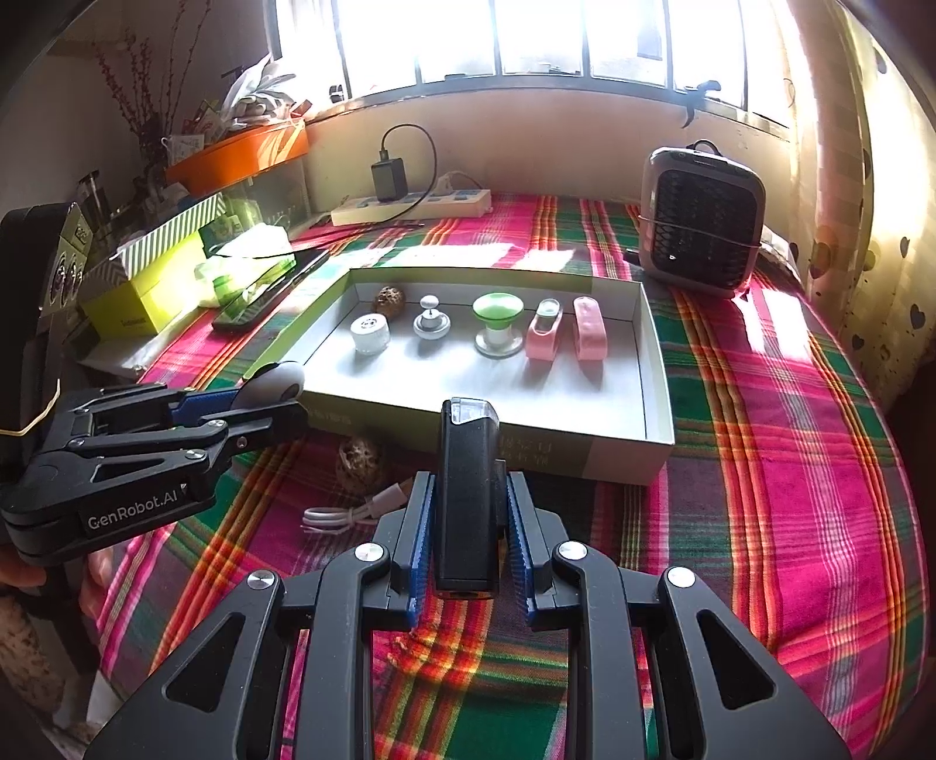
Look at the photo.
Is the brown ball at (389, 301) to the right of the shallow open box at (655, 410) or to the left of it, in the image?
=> Left.
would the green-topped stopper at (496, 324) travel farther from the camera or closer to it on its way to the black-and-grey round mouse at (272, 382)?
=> Closer.
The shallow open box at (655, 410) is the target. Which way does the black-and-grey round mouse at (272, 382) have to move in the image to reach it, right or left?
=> Right.
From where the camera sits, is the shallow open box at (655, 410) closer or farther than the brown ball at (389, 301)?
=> Closer.
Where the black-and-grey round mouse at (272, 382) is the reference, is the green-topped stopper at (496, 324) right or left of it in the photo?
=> Right.
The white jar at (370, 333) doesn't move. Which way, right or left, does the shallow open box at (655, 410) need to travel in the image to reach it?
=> Left.
